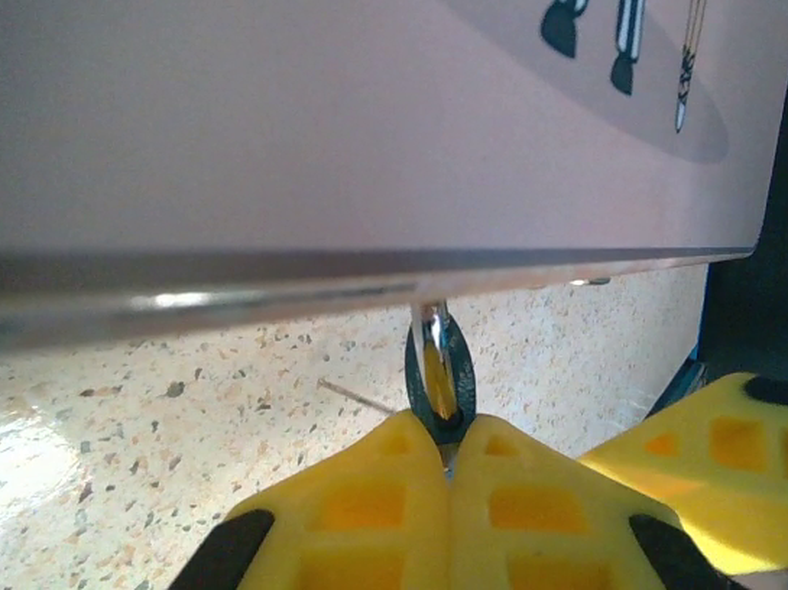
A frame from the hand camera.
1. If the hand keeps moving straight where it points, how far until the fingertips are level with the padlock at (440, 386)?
0.6 cm.
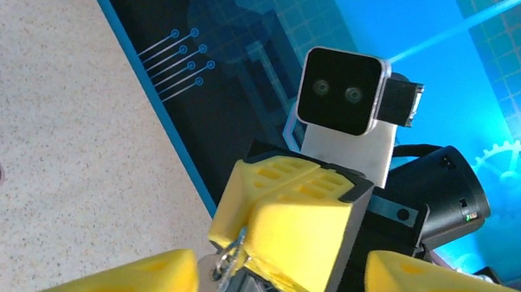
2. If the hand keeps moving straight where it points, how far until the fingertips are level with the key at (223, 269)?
1.1 cm.
